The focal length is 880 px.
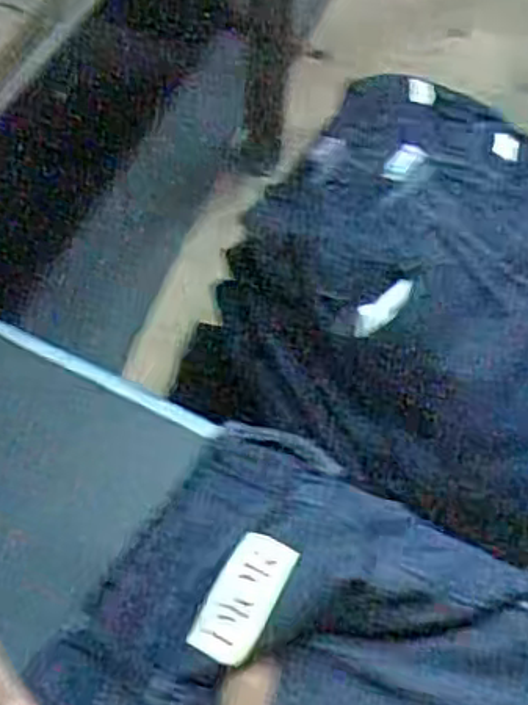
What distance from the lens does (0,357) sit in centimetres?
44.6

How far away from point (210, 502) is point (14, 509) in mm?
93

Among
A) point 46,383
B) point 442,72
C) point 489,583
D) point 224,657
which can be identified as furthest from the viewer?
point 442,72

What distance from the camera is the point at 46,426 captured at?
1.421 ft

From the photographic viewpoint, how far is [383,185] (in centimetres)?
91.7

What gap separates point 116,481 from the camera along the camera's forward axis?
419mm

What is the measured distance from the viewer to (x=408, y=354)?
93.0 centimetres

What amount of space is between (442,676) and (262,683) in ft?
0.254

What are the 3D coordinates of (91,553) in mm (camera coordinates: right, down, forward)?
(-78, 91, 401)

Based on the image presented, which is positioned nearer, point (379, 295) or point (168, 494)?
point (168, 494)

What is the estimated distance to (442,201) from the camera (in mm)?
922

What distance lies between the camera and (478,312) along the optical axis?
3.007 feet

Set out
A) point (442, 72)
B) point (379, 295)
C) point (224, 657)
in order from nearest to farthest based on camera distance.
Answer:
1. point (224, 657)
2. point (379, 295)
3. point (442, 72)

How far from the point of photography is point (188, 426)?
0.432 meters

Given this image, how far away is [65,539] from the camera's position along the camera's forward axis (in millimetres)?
405

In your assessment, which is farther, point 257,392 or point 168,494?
point 257,392

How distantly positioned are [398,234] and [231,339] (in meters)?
0.206

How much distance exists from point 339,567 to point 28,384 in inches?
7.04

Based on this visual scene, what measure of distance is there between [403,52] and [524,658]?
6.694 ft

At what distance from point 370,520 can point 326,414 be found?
0.551 m

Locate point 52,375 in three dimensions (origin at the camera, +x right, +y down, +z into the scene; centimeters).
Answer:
(-10.8, 1.2, 44.4)

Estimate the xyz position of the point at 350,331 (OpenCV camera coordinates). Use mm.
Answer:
(89, -23, 924)

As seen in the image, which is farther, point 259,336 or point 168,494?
point 259,336
